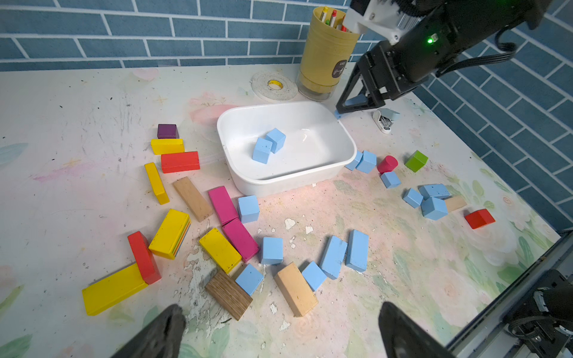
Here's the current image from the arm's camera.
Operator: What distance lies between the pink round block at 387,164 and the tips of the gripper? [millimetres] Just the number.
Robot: 418
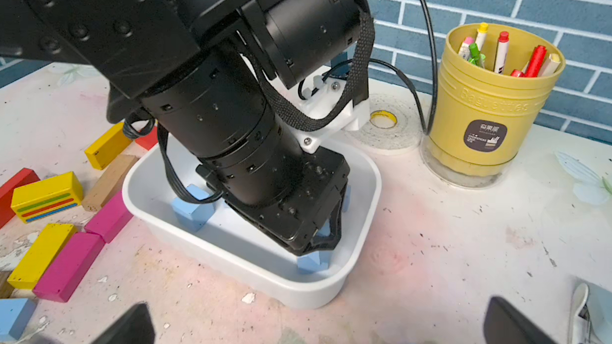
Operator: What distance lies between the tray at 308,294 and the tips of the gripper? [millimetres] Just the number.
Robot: 196
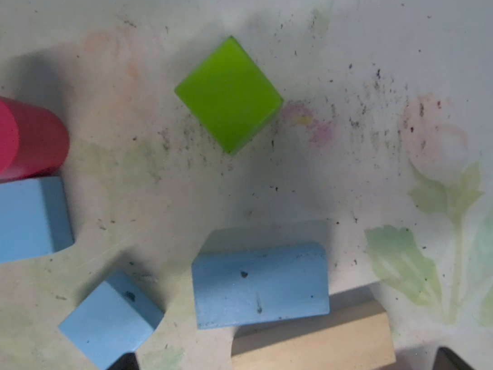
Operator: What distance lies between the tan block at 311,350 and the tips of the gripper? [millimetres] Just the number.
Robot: 55
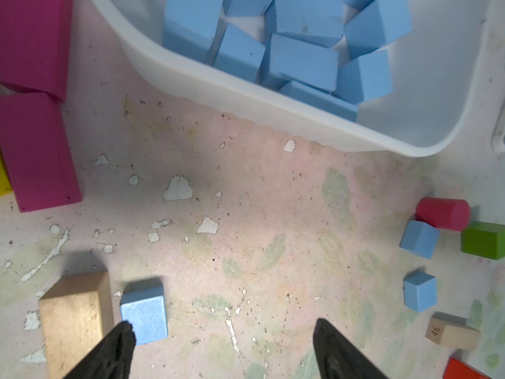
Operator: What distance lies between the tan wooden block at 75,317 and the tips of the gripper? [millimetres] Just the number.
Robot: 89
